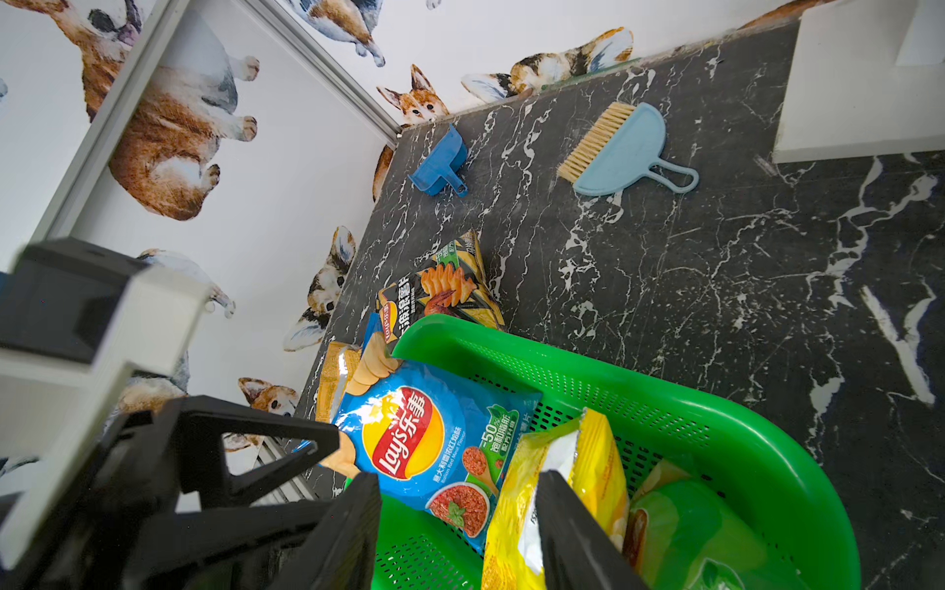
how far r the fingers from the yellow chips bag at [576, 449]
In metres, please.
Something like 0.086 m.

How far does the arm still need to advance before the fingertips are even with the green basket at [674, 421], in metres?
It's 0.117 m.

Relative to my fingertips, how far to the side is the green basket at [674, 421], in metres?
0.156 m right, approximately.

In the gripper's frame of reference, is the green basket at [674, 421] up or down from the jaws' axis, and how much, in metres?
For the arm to point straight at the green basket at [674, 421], its up/down shift in the gripper's frame is 0.094 m down.

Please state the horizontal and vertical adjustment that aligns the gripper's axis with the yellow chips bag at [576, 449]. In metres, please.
Move the gripper 0.055 m right and 0.044 m down.

